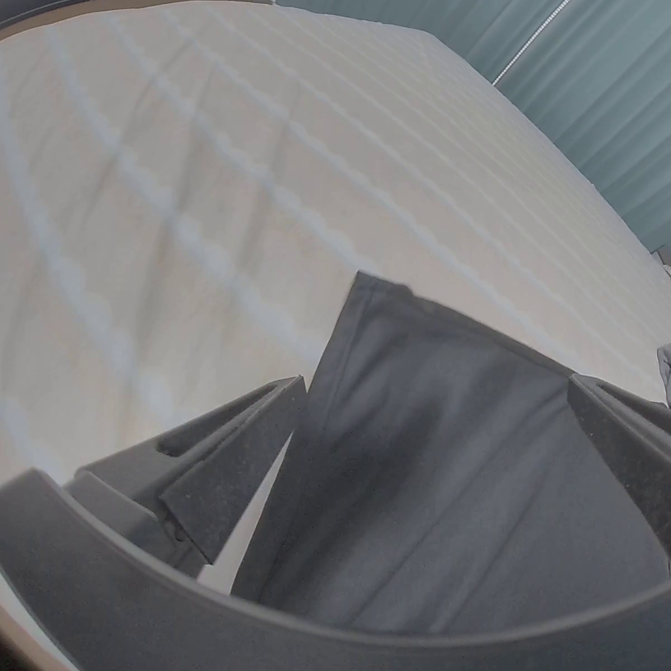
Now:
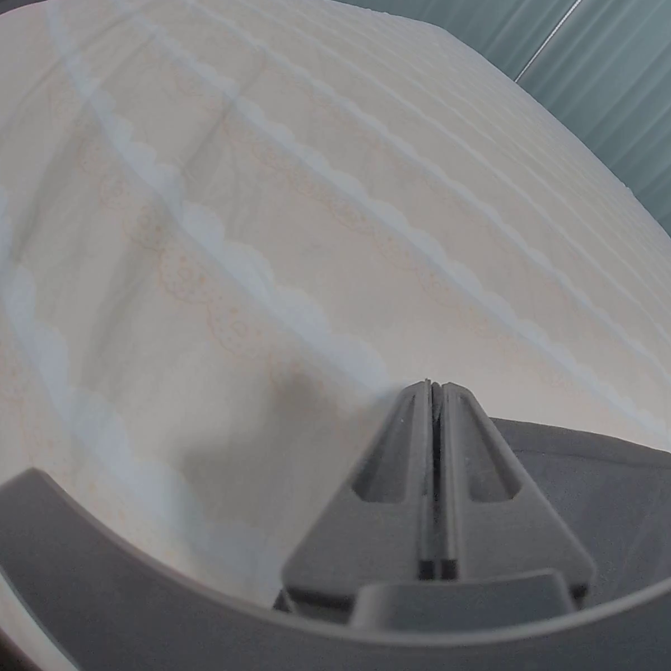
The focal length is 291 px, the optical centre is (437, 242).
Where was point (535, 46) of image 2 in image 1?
[518, 49]
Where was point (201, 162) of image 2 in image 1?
[278, 164]
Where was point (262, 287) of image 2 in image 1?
[321, 231]
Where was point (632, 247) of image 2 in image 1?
[576, 231]
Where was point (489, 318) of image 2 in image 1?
[440, 258]
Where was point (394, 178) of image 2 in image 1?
[387, 176]
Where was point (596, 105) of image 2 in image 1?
[572, 106]
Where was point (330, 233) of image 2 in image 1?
[352, 206]
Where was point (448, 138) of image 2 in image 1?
[424, 145]
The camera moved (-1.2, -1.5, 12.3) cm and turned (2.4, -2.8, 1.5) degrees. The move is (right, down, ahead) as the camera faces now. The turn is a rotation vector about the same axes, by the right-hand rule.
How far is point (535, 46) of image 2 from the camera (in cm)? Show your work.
Same point in image 1: (518, 49)
Lens distortion: too large to triangulate
Depth ≈ 105.6 cm
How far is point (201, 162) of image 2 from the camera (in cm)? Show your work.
Same point in image 1: (278, 164)
Lens distortion: too large to triangulate
Depth ≈ 11.6 cm
